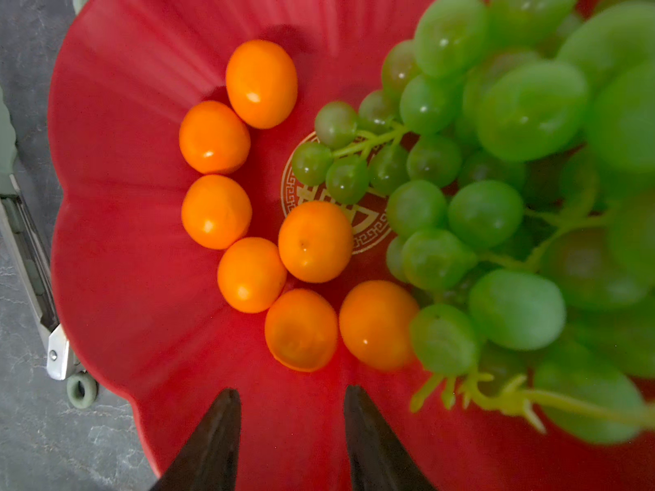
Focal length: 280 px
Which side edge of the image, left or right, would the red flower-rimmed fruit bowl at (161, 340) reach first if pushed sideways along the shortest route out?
left

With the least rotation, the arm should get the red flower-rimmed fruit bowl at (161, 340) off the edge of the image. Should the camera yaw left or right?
right

